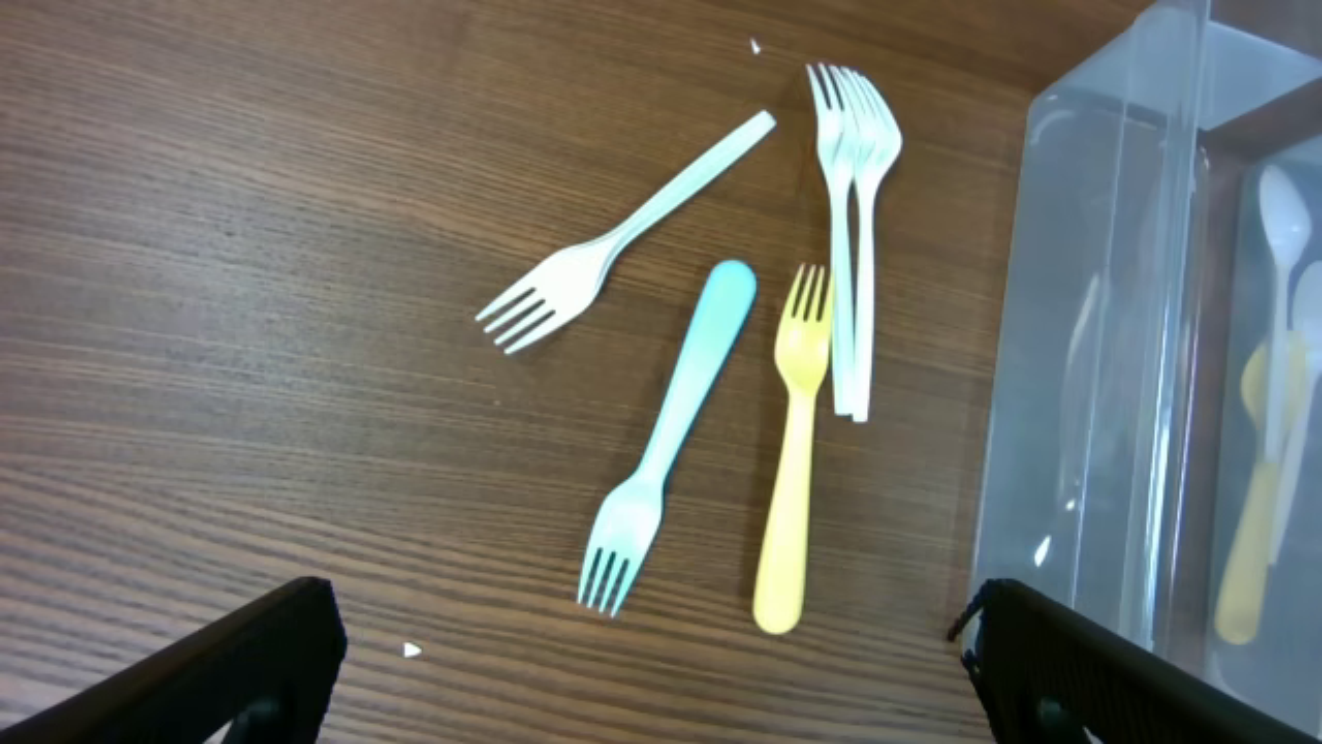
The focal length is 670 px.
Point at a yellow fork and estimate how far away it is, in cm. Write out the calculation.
Location: (806, 321)
Edge pixels: (778, 634), (809, 267)
Size in pixels = sqrt((809 - 778)**2 + (634 - 267)**2) = 368 px
True size ~ 16.2 cm
Distance from the camera = focal length * true size / size in pixels = 670 * 16.2 / 368 = 29.5 cm
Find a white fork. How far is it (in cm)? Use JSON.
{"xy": [544, 300], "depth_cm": 28.3}
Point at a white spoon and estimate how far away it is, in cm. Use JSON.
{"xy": [1287, 224], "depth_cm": 36.4}
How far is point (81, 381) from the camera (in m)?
0.247
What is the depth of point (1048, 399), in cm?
29.1
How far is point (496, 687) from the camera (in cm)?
26.6
